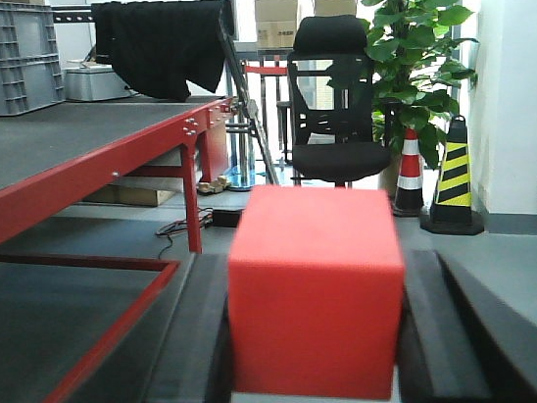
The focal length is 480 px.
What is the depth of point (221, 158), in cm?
237.4
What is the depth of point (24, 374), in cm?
160.9
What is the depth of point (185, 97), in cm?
226.0
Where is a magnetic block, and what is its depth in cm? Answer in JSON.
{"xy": [317, 296], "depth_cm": 8.7}
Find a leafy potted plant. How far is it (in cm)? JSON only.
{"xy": [415, 41], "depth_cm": 276.4}
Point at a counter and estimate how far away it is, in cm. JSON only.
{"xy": [93, 168], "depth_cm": 131.5}
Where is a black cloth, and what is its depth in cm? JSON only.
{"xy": [157, 45], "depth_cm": 220.2}
